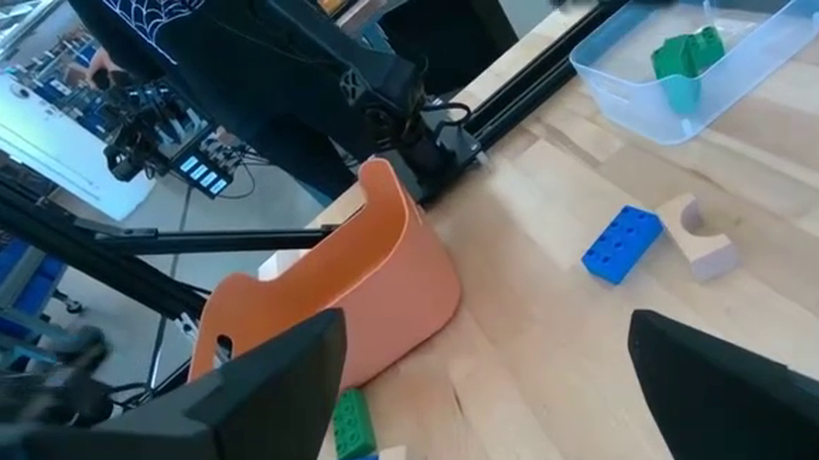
In this photo, with respect to the blue block at (614,254), does the green block at (354,429) appear left or right? Return JSON. Answer: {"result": "left"}
Which direction in the image, down or up, should the green block at (354,429) be moved toward the blue block at (614,254)? Return JSON. Answer: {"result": "up"}
